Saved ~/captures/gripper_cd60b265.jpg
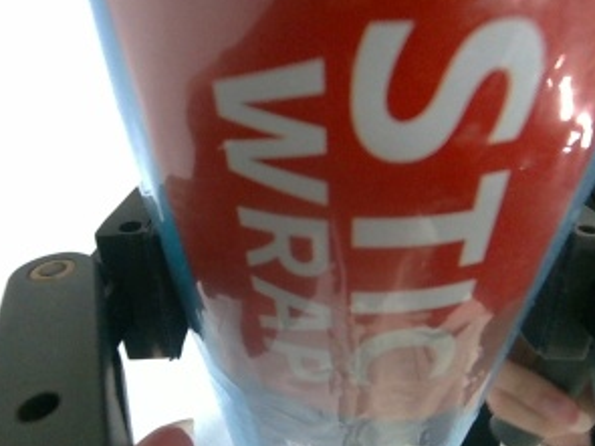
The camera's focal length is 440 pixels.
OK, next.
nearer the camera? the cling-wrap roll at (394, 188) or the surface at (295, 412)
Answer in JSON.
{"answer": "cling-wrap roll at (394, 188)"}
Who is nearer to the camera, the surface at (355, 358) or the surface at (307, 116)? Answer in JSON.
{"answer": "surface at (307, 116)"}
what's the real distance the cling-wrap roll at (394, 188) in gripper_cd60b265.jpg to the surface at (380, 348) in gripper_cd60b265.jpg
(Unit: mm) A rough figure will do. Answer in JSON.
{"answer_mm": 30}
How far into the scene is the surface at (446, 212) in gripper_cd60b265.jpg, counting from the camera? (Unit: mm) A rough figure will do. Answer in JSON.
{"answer_mm": 56}
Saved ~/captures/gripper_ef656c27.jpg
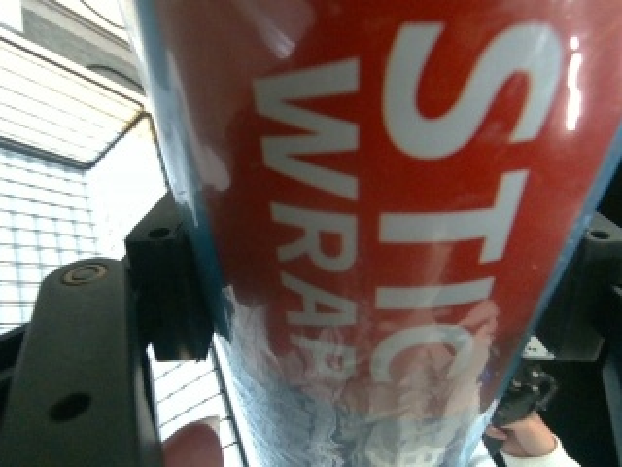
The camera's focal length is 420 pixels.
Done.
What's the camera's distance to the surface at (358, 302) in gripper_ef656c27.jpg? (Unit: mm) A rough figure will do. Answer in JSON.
{"answer_mm": 64}
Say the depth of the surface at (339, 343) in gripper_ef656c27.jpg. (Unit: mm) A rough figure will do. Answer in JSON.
{"answer_mm": 69}
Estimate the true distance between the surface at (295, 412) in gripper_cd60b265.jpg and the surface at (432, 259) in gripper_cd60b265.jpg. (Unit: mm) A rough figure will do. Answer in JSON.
{"answer_mm": 44}
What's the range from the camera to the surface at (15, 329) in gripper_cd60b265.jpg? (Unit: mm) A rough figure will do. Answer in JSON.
{"answer_mm": 65}
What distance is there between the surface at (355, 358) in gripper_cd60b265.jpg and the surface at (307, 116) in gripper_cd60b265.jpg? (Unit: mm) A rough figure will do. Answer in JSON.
{"answer_mm": 42}
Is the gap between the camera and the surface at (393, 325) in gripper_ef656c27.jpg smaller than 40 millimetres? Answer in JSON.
{"answer": false}
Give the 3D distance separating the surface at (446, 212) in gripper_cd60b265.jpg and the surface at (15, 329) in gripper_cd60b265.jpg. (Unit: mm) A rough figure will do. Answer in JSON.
{"answer_mm": 63}
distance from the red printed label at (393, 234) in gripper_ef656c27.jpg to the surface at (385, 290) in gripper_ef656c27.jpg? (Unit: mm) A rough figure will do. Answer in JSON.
{"answer_mm": 10}
